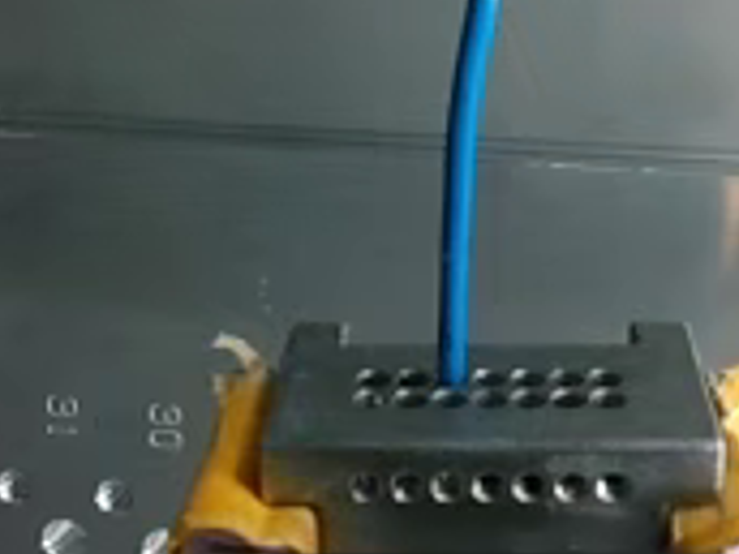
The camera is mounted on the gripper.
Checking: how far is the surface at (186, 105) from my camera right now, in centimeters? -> approx. 22.5 centimeters
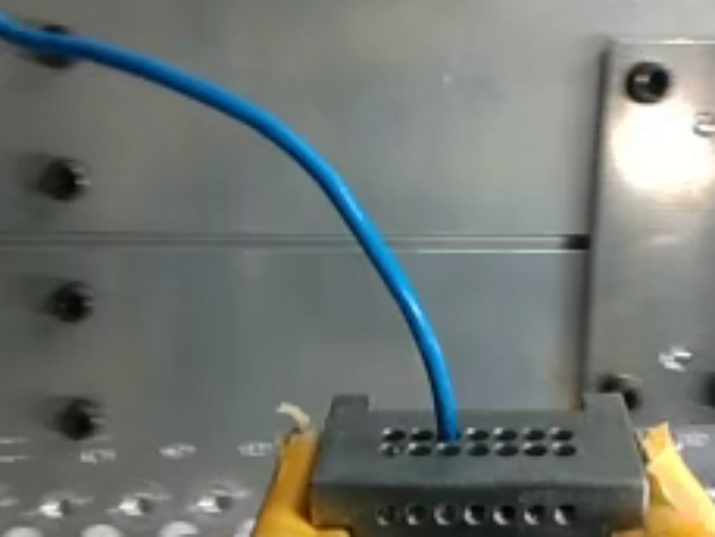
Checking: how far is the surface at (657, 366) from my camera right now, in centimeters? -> approx. 24.1 centimeters
